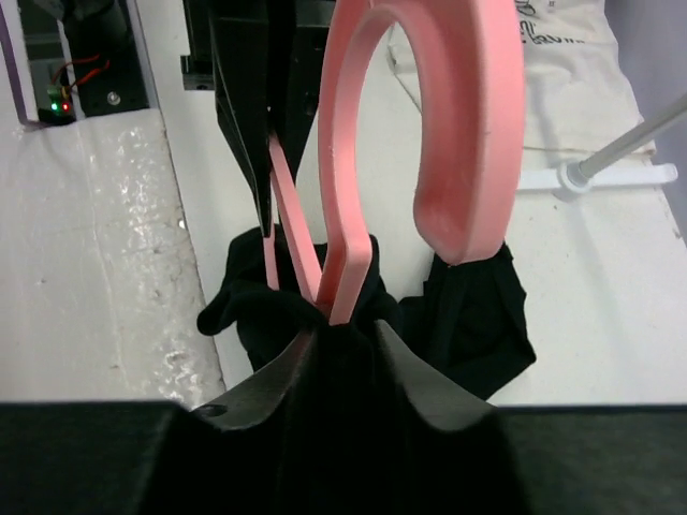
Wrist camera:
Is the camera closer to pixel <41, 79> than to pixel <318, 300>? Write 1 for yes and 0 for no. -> 0
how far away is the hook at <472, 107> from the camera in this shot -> About 2.6 inches.
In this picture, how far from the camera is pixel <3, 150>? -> About 17.7 inches.
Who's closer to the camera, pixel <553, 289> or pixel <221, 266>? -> Pixel <221, 266>.
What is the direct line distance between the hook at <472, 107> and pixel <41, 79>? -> About 23.0 inches.
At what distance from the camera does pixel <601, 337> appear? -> About 22.7 inches.
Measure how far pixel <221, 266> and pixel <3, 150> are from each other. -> About 10.3 inches.
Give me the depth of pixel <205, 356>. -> About 17.9 inches.
